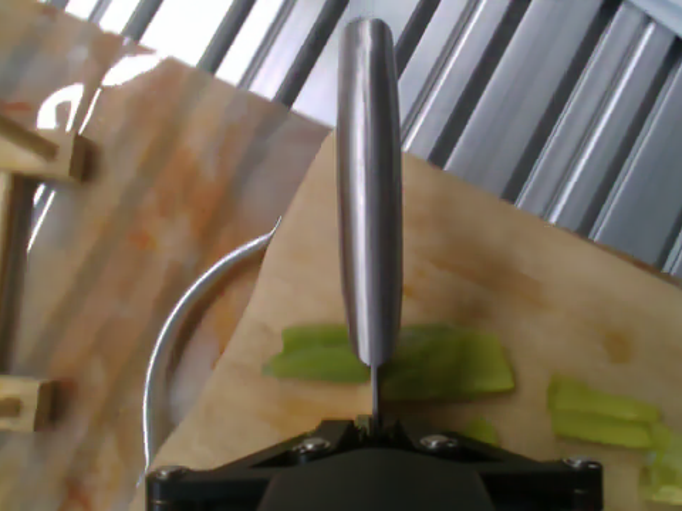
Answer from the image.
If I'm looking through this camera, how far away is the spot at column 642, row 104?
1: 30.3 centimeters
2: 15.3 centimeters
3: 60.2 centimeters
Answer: 1
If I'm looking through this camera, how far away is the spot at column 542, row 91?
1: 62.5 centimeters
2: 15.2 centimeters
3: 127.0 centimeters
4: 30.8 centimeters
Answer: 4
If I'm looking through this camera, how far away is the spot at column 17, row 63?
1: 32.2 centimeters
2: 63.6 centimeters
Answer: 1
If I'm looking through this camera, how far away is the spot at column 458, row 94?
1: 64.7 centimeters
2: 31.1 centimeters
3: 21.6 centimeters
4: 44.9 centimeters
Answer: 2
